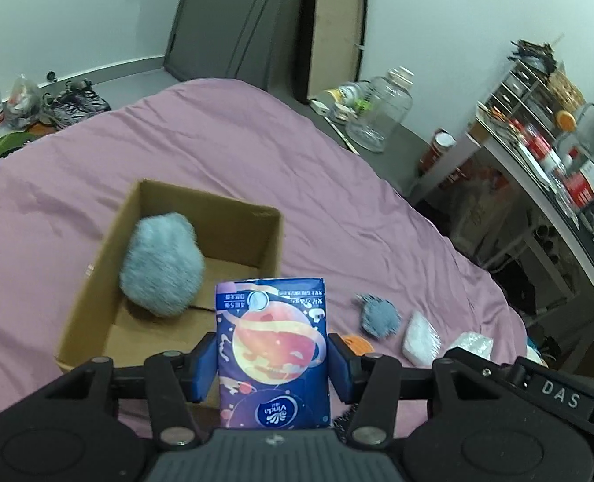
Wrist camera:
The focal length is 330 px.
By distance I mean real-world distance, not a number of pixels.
[INFO] the spot at (64,175) distance from the spot at (344,123): 64.7 centimeters.
[INFO] the spot at (160,22) distance from the orange planet at pixel (275,347): 170.3 centimeters.
[INFO] the spot at (186,195) distance from the spot at (146,238): 6.4 centimeters.
[INFO] the spot at (137,110) distance from the spot at (516,134): 78.6 centimeters.
[INFO] the spot at (137,110)-the orange planet at pixel (275,347) closer to camera: The orange planet at pixel (275,347).
[INFO] the spot at (160,22) minus the spot at (186,195) depth: 93.2 centimeters.
[INFO] depth reading for the spot at (344,123): 79.0 centimeters.
